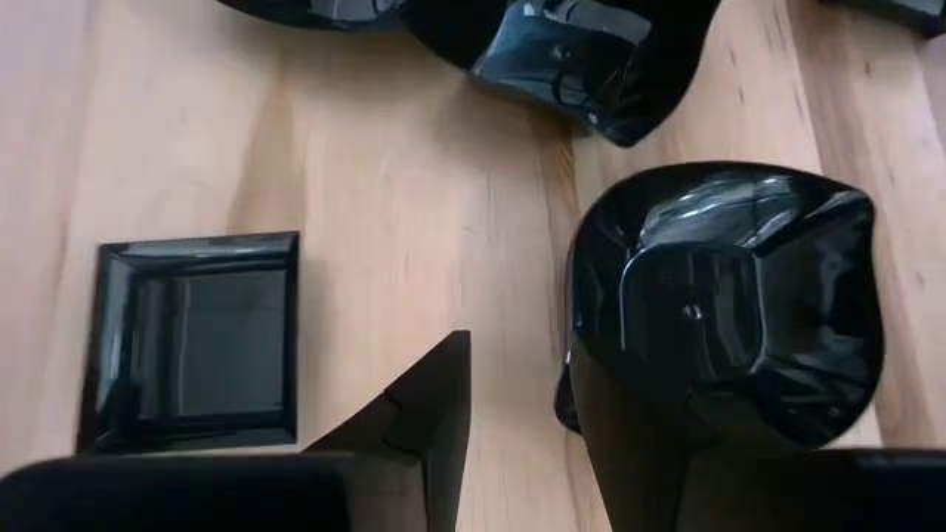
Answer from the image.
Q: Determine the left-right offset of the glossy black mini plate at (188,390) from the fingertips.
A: 9.9 centimeters to the left, roughly.
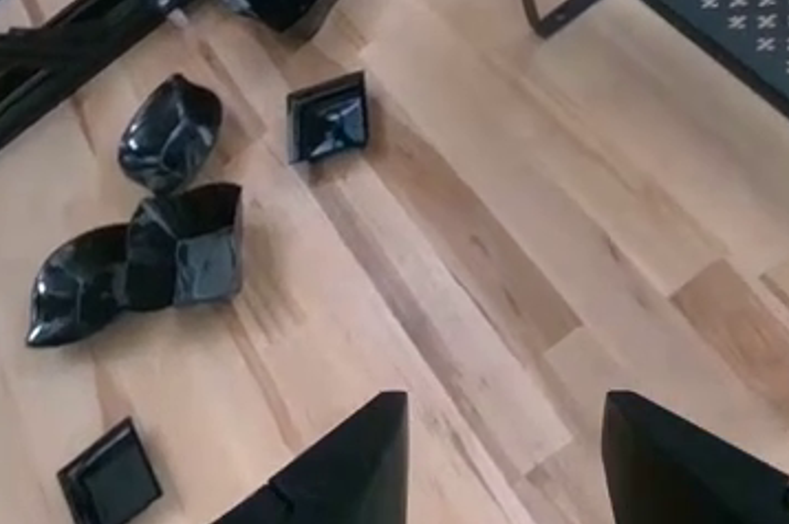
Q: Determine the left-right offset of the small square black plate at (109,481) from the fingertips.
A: 23.0 centimeters to the left, roughly.
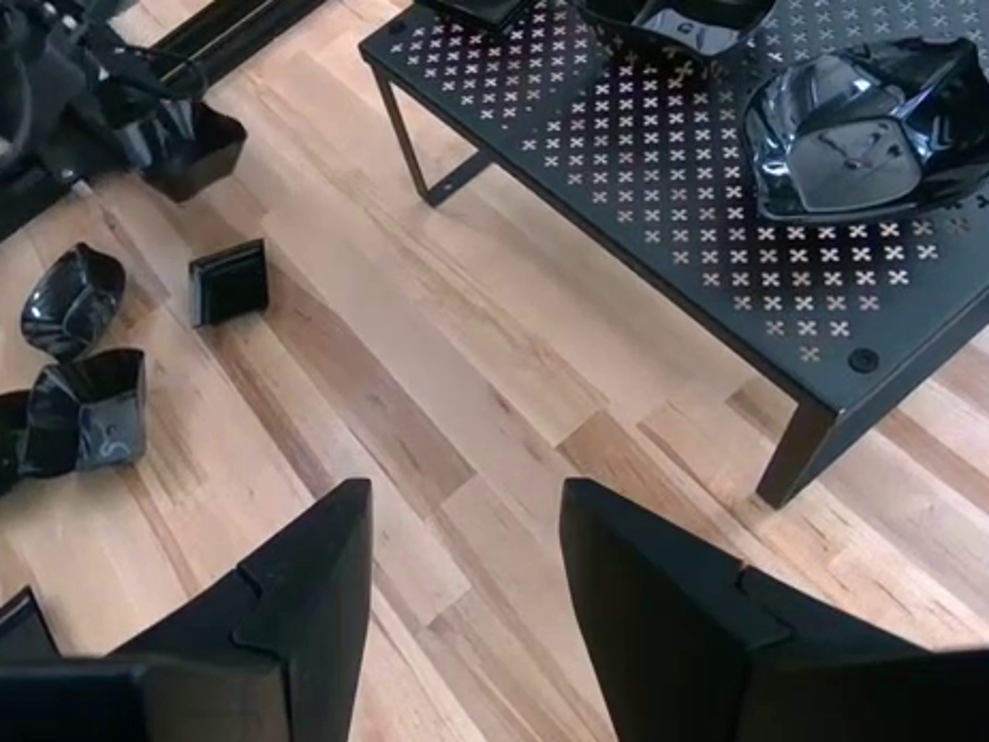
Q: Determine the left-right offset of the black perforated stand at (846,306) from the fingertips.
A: 15.7 centimeters to the right, roughly.
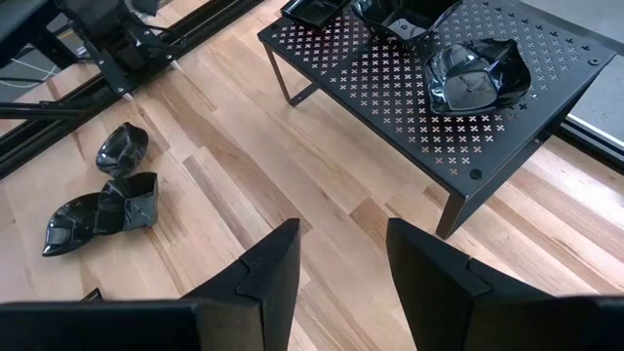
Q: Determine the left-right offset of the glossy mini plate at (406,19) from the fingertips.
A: 9.0 centimeters to the right, roughly.
